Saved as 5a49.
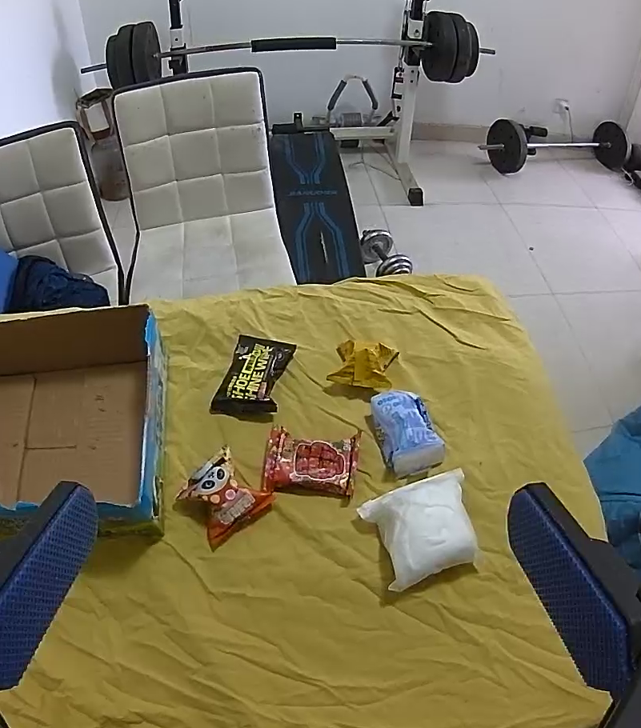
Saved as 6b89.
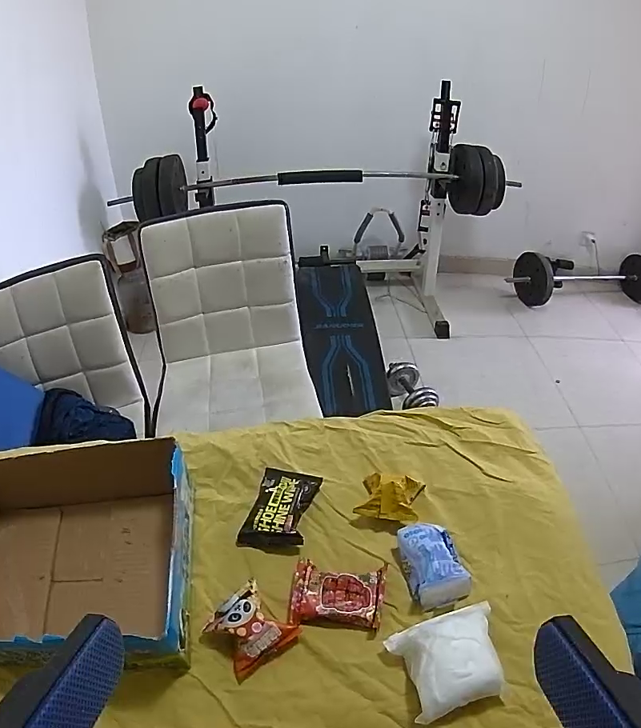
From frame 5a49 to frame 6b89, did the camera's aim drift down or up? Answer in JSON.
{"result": "up"}
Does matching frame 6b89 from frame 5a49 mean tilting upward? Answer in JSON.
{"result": "yes"}
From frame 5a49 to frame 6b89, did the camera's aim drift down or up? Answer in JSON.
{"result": "up"}
